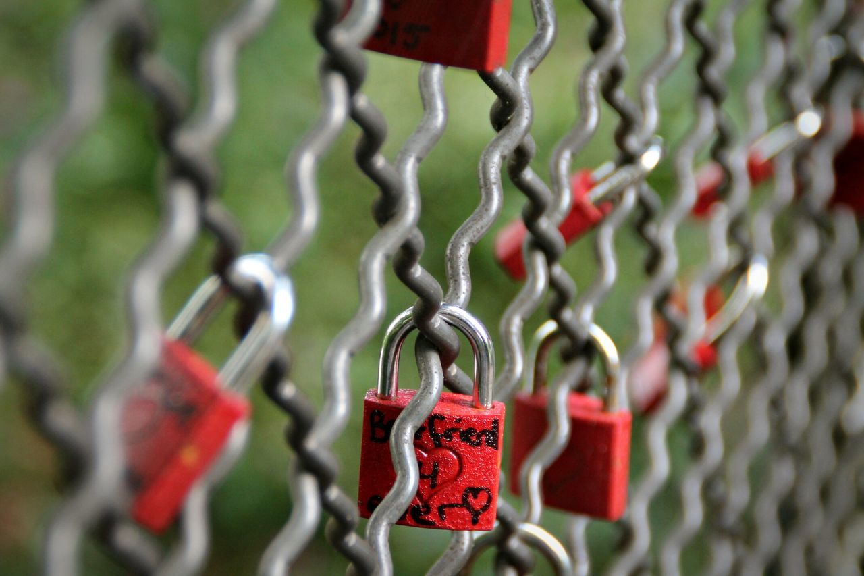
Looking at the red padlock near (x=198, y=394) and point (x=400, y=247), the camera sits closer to the red padlock near (x=198, y=394).
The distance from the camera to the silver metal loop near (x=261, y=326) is 309 mm.
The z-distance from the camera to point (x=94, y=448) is 284 mm.
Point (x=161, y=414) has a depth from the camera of 298 mm.
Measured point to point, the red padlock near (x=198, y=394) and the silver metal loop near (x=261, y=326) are 21 mm apart.
